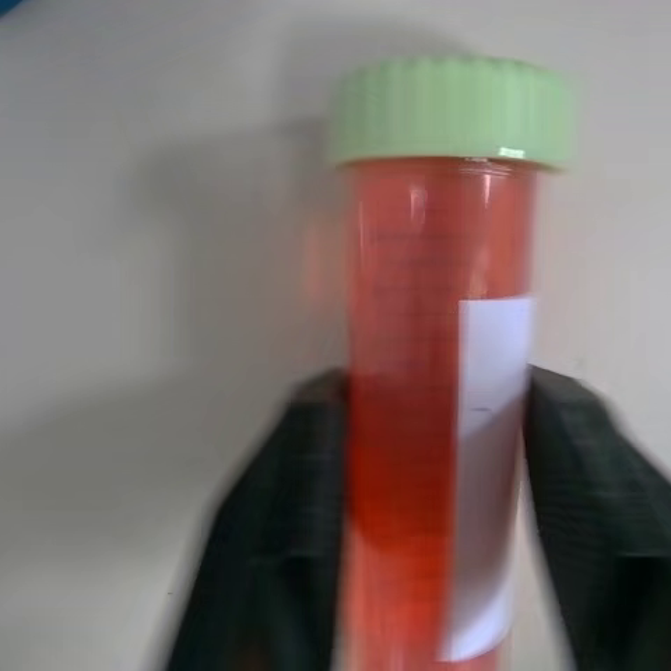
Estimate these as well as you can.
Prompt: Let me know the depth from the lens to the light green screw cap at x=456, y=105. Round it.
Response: about 8 centimeters

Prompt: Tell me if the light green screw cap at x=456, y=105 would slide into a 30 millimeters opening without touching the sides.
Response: yes

